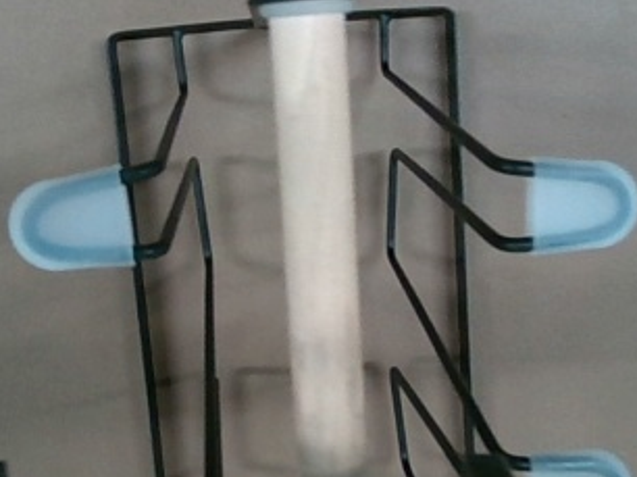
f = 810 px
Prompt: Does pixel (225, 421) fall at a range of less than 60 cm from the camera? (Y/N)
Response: Y.

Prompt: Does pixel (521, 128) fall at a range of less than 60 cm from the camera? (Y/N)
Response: Y.

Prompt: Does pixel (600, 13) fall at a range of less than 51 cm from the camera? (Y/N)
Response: Y.

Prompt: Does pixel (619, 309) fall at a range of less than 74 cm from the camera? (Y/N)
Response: Y.

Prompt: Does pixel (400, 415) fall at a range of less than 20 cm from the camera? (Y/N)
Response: N.

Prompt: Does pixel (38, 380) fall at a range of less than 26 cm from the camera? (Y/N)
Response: N.

